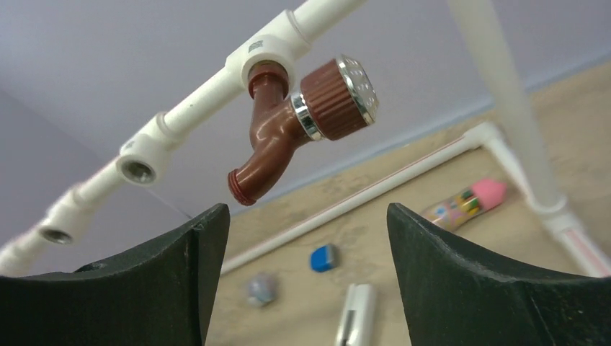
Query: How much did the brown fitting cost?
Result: The photo doesn't show its price, so I can't tell.
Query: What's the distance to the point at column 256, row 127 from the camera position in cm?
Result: 16.9
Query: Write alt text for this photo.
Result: A gripper's view of a brown fitting with a silver-rimmed knob, mounted on a white pipe frame above a cluttered tan surface.
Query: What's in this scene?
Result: A white pipe frame runs across the view, with a glossy brown, tap-like fitting attached to one of its joints. Two dark gripper fingers reach in from the bottom. Several blurry items, including a small blue one and a long one with a pink end, lie on a tan surface behind.
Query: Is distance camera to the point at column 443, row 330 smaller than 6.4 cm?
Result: no
